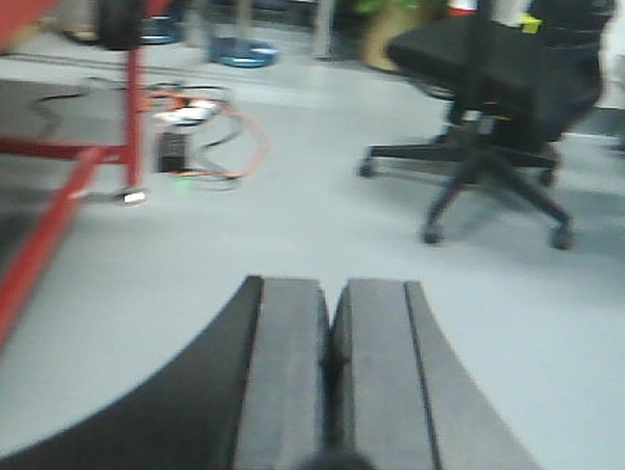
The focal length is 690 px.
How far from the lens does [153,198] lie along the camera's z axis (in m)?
1.889

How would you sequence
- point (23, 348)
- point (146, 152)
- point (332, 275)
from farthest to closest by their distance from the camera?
point (146, 152) → point (332, 275) → point (23, 348)

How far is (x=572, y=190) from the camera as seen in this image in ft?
7.521

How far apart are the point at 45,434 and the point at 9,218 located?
712 millimetres

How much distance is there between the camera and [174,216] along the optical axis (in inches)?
71.41

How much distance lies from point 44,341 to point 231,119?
4.083ft

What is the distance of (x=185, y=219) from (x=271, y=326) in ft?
5.702

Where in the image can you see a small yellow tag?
(529, 23)

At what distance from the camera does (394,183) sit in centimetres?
215.5

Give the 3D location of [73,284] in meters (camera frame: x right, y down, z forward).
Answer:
(-0.517, 0.104, 1.528)

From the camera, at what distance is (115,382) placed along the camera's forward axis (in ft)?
4.250

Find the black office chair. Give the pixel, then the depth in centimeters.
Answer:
[502, 79], 171.2 centimeters

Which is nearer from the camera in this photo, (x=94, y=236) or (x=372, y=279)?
(x=372, y=279)

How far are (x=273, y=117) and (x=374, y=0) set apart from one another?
0.737 m

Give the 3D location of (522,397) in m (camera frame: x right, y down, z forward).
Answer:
(0.413, 0.318, 1.400)

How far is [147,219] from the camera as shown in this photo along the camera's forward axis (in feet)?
5.876

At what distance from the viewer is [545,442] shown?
1.306m

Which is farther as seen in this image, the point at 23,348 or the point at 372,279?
the point at 23,348

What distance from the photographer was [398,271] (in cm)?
172.2
